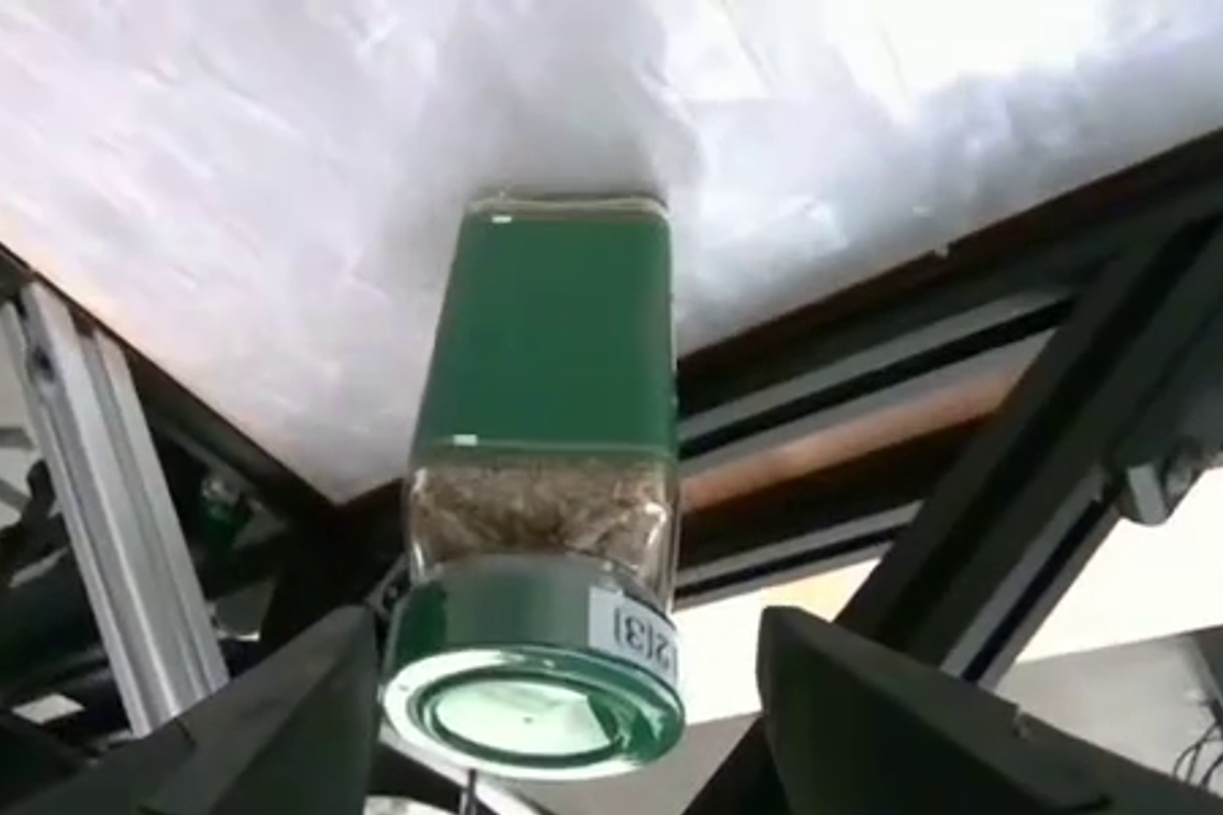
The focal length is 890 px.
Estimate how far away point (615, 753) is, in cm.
13.2
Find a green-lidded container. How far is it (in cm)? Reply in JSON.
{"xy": [528, 688], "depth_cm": 12.0}
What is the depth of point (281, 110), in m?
0.17
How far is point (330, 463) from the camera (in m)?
0.26
